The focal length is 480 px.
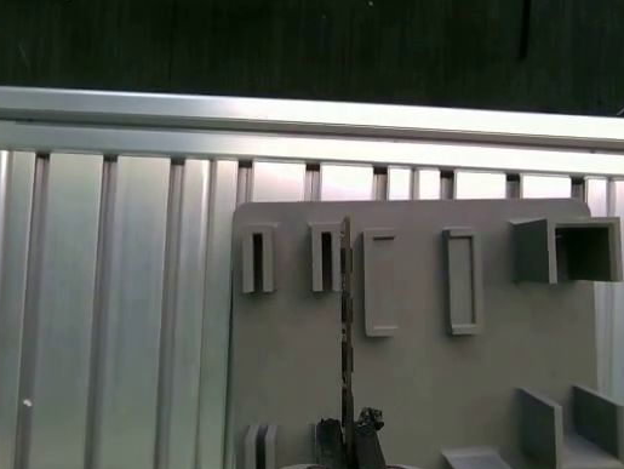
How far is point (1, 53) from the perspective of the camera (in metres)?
1.10

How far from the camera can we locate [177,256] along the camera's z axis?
27.8 cm

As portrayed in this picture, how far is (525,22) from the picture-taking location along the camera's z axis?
1.09m

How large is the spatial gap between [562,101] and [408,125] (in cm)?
102.4

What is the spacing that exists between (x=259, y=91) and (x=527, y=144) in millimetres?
885

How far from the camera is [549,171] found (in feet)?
0.93

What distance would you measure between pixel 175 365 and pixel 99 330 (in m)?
0.05

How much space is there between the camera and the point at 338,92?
1.10 metres

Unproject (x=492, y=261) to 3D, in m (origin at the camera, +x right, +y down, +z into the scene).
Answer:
(0.103, 0.015, 0.273)

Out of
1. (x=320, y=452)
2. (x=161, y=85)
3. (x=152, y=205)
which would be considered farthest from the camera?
(x=161, y=85)

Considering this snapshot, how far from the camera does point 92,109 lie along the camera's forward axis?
0.28 m

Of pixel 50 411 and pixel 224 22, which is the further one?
pixel 224 22

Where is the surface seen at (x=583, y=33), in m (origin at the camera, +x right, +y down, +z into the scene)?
(0.650, -0.482, 1.138)

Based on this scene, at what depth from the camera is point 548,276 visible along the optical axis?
236mm

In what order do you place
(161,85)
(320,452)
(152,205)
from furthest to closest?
(161,85) → (152,205) → (320,452)

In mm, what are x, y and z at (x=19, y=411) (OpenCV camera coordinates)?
(-166, 101, 271)

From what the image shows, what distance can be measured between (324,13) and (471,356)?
40.31 inches

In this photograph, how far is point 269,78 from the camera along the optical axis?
1.10 meters

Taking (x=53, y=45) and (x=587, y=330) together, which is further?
(x=53, y=45)

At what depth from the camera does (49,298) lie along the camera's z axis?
274 mm

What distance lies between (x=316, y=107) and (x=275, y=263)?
95 millimetres

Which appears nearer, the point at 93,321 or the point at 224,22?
the point at 93,321

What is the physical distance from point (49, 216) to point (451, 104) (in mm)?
999
